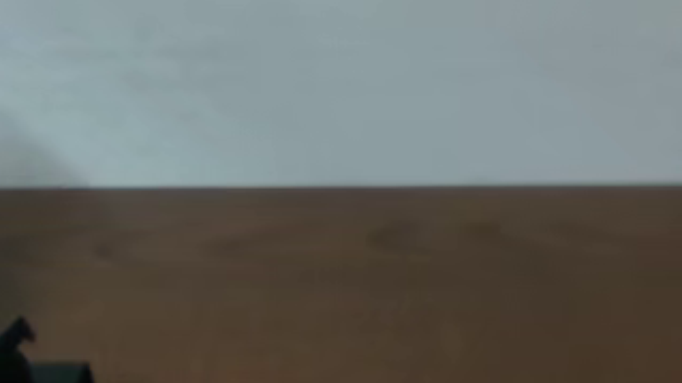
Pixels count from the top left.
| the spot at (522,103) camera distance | 25 in. |
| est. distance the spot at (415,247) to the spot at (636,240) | 7 in. |
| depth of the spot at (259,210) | 26 in. |
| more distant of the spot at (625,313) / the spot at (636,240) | The spot at (636,240). |
